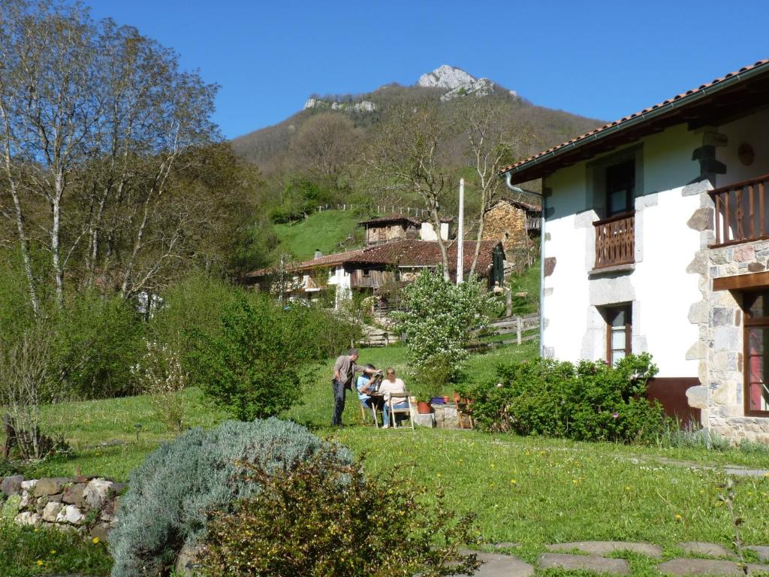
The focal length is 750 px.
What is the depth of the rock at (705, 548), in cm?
522.7
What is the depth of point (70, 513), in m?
8.109
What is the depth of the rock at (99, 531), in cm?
770.3
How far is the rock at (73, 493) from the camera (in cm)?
814.1
